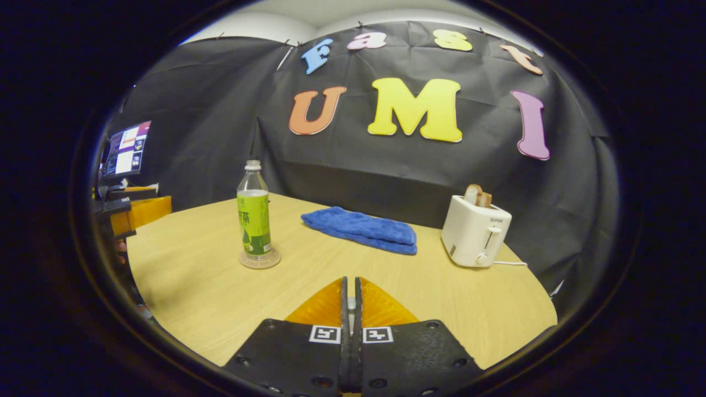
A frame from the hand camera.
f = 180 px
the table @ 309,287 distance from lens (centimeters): 26.8
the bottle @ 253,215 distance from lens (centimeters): 28.2
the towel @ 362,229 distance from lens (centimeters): 50.5
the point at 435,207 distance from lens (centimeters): 58.3
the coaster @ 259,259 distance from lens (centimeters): 30.8
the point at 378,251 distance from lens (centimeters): 43.6
